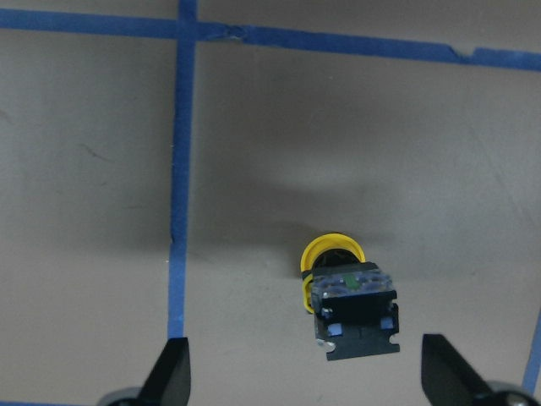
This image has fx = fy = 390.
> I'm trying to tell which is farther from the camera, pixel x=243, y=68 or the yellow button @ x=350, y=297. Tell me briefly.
My answer is pixel x=243, y=68.
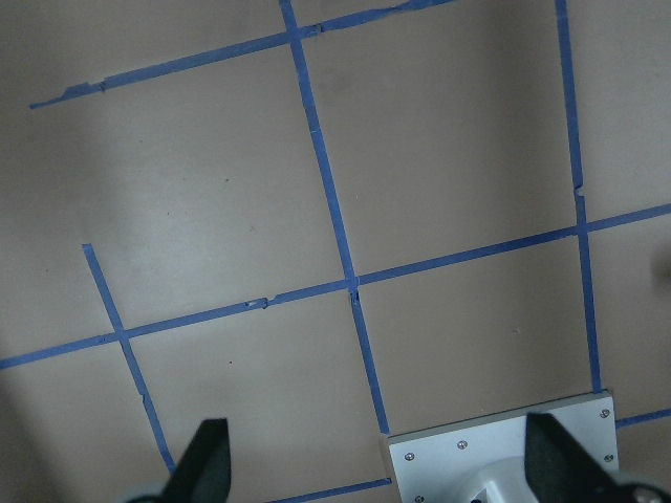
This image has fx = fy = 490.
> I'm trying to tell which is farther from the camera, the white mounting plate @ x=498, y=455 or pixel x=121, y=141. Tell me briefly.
My answer is the white mounting plate @ x=498, y=455.
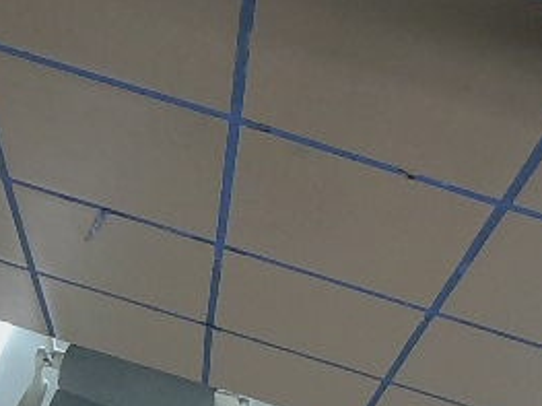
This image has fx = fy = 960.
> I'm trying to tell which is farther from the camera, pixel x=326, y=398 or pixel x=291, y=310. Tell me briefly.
My answer is pixel x=326, y=398.
